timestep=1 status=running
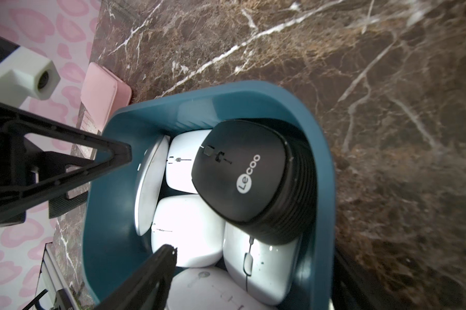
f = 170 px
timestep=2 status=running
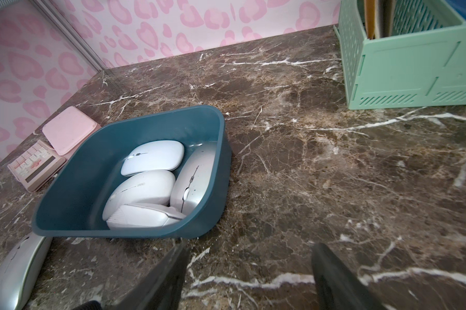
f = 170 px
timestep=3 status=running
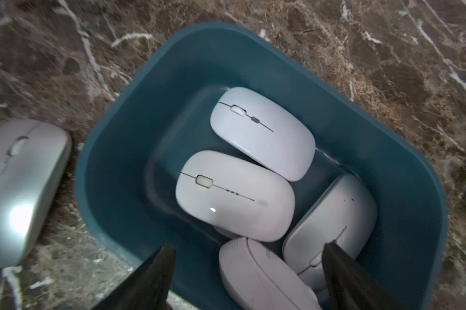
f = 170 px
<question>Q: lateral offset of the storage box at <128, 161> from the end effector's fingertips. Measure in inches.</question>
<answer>left 3.7</answer>
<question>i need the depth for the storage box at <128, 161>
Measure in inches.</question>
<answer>5.4</answer>
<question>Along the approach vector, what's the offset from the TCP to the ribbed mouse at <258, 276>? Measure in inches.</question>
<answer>0.3</answer>
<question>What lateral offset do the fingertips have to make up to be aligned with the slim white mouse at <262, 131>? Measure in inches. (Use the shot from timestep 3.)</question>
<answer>right 0.5</answer>
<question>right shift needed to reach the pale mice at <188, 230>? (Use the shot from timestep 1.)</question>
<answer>no</answer>
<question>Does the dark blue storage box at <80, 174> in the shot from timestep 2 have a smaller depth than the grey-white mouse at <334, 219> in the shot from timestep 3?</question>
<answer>no</answer>
